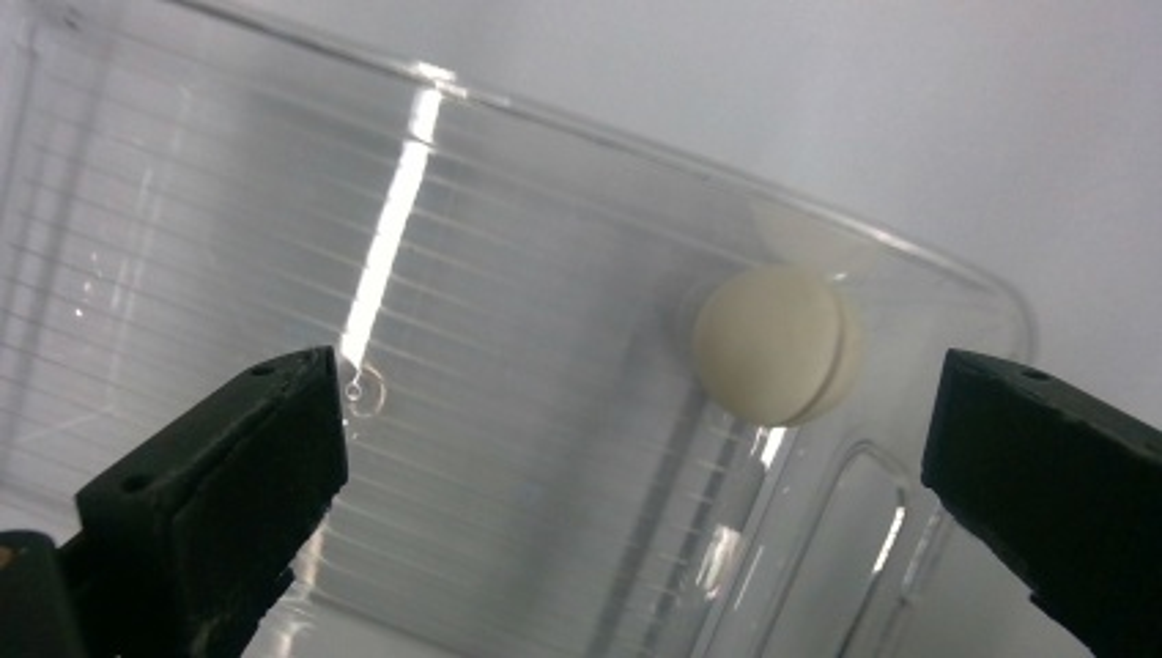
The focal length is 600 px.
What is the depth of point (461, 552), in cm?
19.1
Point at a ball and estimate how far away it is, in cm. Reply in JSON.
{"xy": [774, 341], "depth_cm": 13.5}
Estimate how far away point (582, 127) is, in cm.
17.4
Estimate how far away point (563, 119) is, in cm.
17.4
